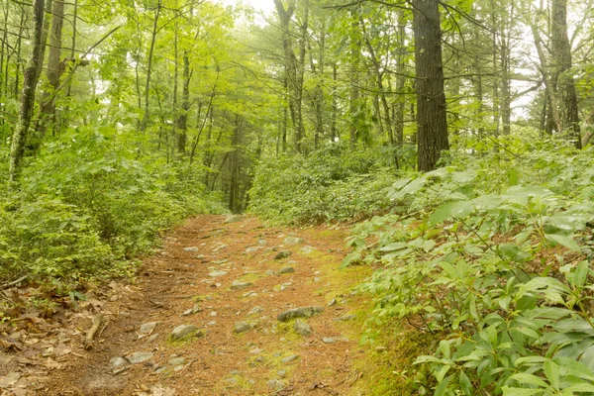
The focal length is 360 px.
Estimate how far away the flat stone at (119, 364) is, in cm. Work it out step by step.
Endpoints: (109, 363), (127, 363)
Actual size ≈ 16.1 cm
Apparent size = 127 - 109 = 18 px
Depth = focal length · actual size / apparent size = 360 · 16.1 / 18 = 322.0 cm
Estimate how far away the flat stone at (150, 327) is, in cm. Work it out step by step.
Endpoints: (140, 326), (159, 324)
Actual size ≈ 21.8 cm
Apparent size = √((159 - 140)² + (326 - 324)²) = 19 px
Depth = focal length · actual size / apparent size = 360 · 21.8 / 19 = 413.1 cm
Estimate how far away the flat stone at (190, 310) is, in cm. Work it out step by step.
Endpoints: (181, 315), (200, 305)
Actual size ≈ 25.9 cm
Apparent size = √((200 - 181)² + (315 - 305)²) = 21 px
Depth = focal length · actual size / apparent size = 360 · 25.9 / 21 = 444.0 cm
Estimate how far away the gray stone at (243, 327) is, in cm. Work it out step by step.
Endpoints: (233, 330), (250, 325)
Actual size ≈ 19.7 cm
Apparent size = √((250 - 233)² + (330 - 325)²) = 18 px
Depth = focal length · actual size / apparent size = 360 · 19.7 / 18 = 394.0 cm
